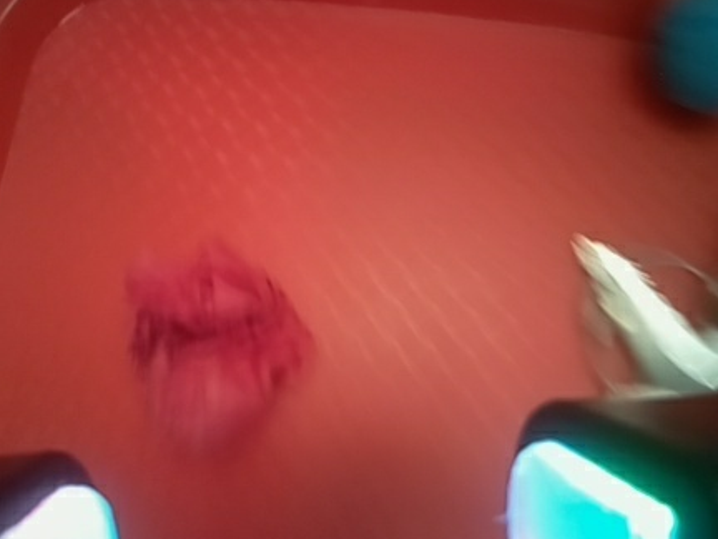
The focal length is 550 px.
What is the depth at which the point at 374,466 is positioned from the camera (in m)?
0.156

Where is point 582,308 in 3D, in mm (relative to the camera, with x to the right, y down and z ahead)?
(66, 11, 164)

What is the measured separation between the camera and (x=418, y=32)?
18.2 cm

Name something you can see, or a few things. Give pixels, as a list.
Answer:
- keys [680,321]

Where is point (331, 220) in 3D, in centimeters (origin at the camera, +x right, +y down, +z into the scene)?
(-0.8, -1.5, 17.0)

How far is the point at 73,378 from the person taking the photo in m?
0.159

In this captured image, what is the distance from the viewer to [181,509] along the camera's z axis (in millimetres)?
152

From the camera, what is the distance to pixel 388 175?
172 millimetres

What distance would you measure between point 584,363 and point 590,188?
0.053 m

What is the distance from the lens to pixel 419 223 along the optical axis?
0.556ft

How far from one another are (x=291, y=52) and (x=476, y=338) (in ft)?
0.358

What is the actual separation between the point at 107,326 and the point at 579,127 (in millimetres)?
159

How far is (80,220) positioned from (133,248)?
0.82 inches

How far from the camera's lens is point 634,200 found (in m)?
0.171

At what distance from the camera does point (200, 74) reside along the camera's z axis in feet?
0.587
